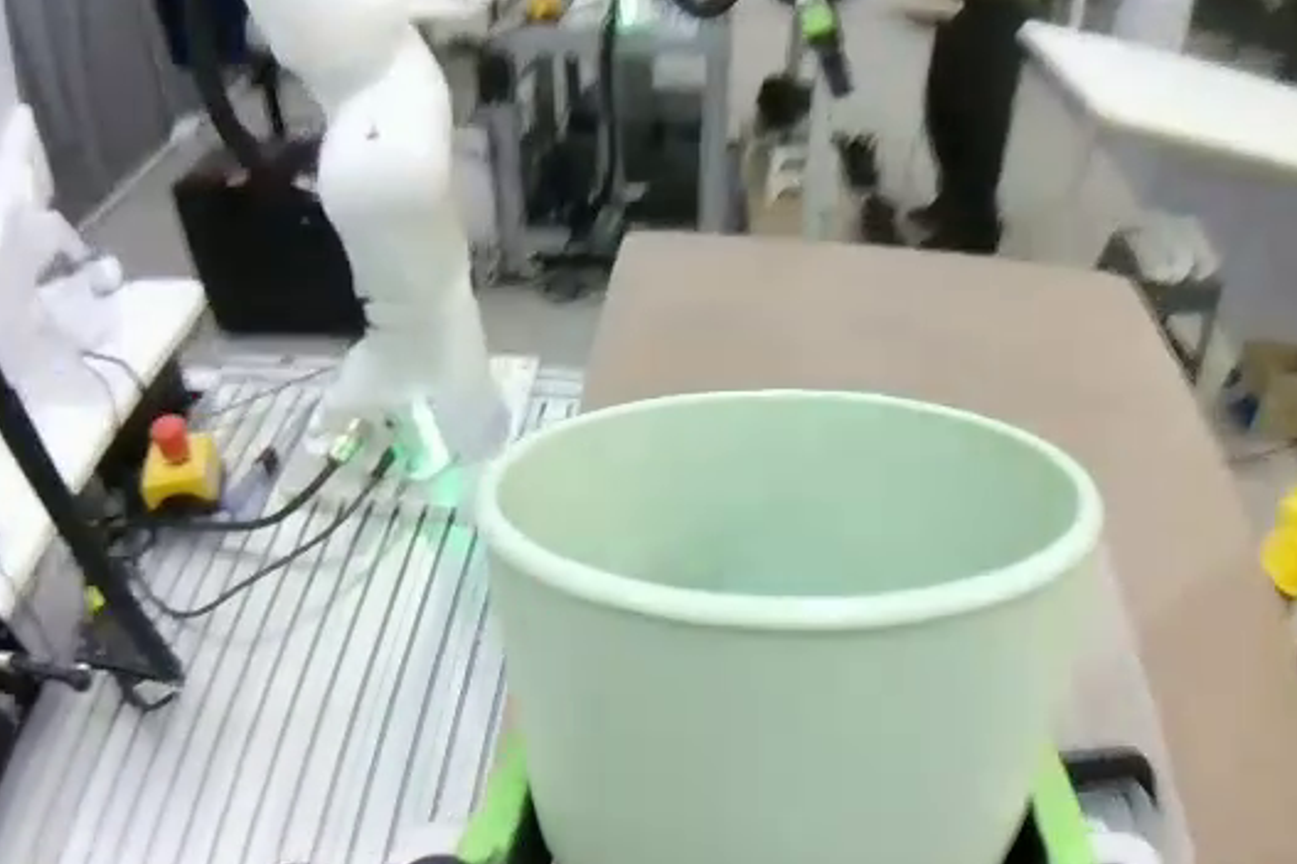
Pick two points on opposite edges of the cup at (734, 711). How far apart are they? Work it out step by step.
Real size ≈ 6.0 cm
Edges: (515, 711), (1057, 711)
Size in pixels = 1057 - 515 = 542 px
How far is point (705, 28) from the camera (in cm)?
203.5
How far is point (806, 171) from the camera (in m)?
2.358
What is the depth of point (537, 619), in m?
0.083
